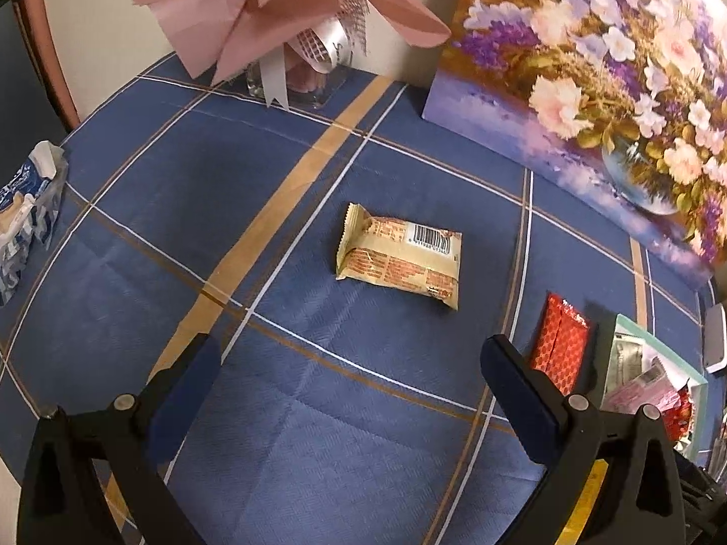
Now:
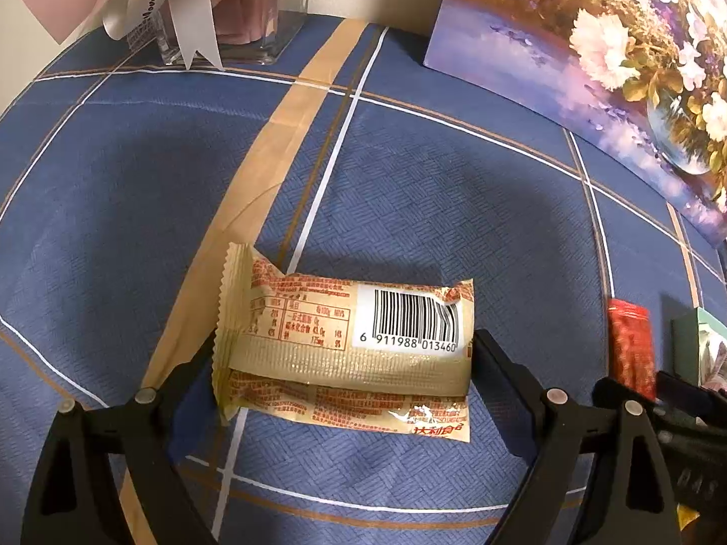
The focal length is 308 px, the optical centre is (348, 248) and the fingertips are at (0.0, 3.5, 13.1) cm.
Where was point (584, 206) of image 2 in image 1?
[516, 223]
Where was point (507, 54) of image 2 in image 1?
[480, 112]
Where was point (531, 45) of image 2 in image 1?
[498, 106]
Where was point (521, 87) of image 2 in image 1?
[489, 136]
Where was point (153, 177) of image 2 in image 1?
[241, 168]
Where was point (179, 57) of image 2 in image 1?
[260, 92]
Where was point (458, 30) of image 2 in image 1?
[445, 94]
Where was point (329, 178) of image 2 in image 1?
[337, 185]
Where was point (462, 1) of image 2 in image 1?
[449, 73]
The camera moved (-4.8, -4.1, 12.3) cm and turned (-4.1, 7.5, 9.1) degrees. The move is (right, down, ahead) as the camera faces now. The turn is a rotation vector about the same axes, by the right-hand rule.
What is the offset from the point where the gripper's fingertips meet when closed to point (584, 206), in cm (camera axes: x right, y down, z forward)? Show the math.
In image 1: (516, 223)
Lens distortion: too large to triangulate
Depth ~ 18.1 cm
Right of the camera ~ 17.9 cm
Down from the camera ~ -3.2 cm
From the fingertips = (right, down, depth) - fingertips = (17.9, -3.2, 18.1) - (0.0, 3.5, 13.1) = (17.9, -6.7, 5.0) cm
Between the fingers? no
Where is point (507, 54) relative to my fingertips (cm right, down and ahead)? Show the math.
In image 1: (480, 112)
Lens distortion: too large to triangulate
Depth ~ 19.4 cm
Right of the camera ~ 13.3 cm
Down from the camera ~ -16.3 cm
From the fingertips = (right, down, depth) - fingertips = (13.3, -16.3, 19.4) - (0.0, 3.5, 13.1) = (13.3, -19.8, 6.3) cm
Between the fingers? no
